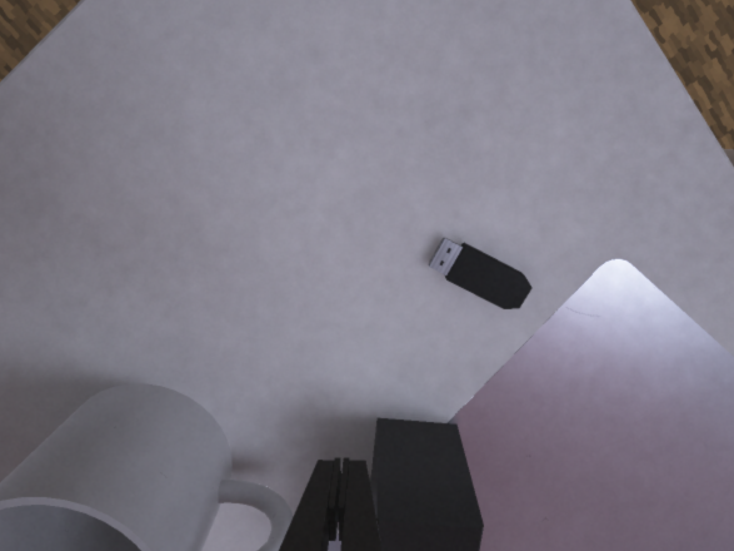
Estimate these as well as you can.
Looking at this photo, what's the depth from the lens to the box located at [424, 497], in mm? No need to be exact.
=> 201
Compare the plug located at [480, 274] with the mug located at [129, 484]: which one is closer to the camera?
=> mug
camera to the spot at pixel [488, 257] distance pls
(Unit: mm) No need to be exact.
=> 224
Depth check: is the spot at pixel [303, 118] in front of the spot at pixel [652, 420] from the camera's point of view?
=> Yes.
